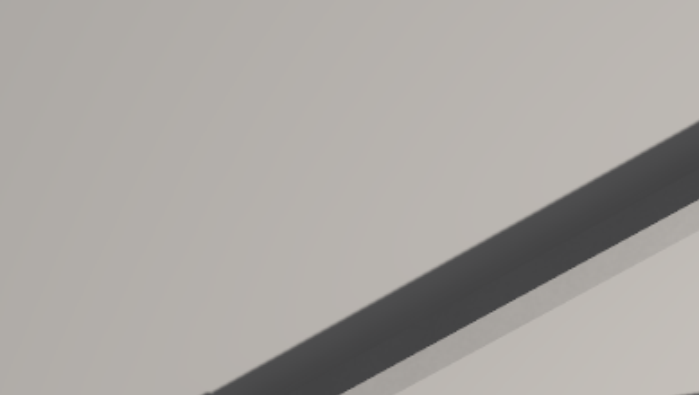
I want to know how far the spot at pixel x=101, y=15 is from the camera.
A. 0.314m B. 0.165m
B. 0.165m

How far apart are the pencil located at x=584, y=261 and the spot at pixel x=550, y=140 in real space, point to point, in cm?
1.7cm

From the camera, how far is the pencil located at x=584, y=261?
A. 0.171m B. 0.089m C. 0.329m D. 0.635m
A. 0.171m

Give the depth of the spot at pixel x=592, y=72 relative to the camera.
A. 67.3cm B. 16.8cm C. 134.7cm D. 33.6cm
B. 16.8cm

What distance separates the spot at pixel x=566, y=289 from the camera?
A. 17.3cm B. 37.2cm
A. 17.3cm

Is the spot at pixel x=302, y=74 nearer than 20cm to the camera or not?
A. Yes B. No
A. Yes

